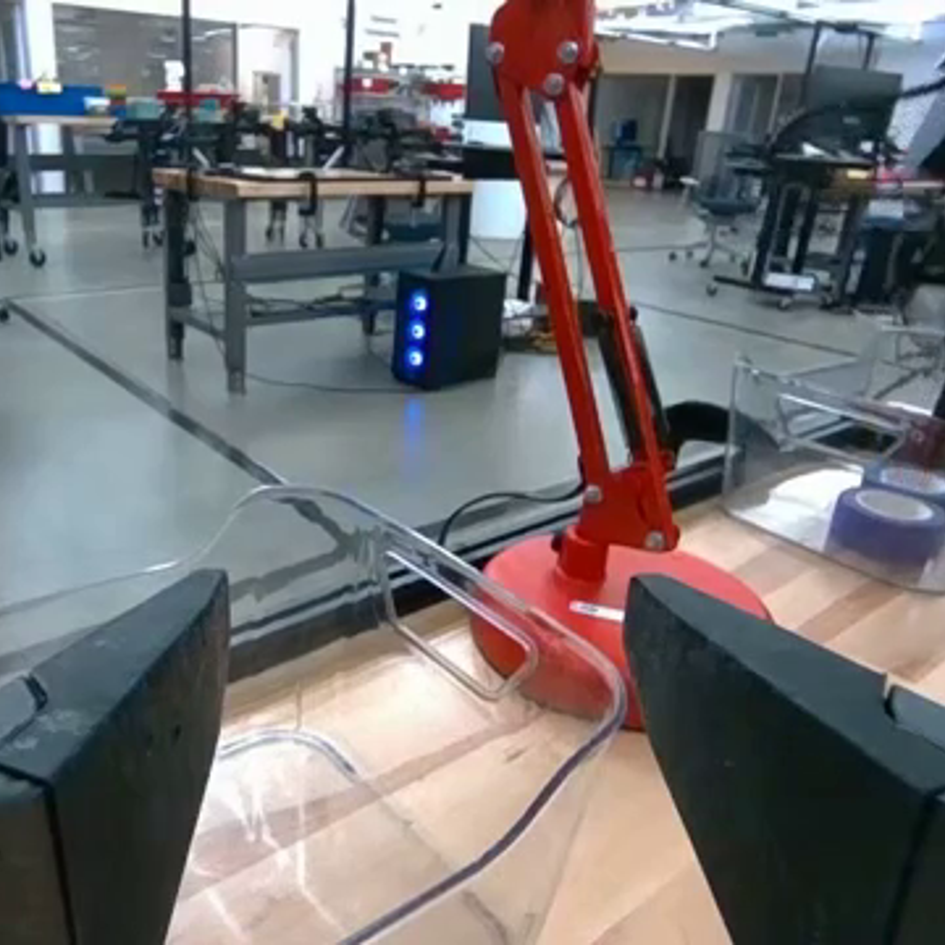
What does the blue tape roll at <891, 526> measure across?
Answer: approximately 4.3 centimeters
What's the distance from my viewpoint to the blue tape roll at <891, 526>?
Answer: approximately 52.0 centimeters
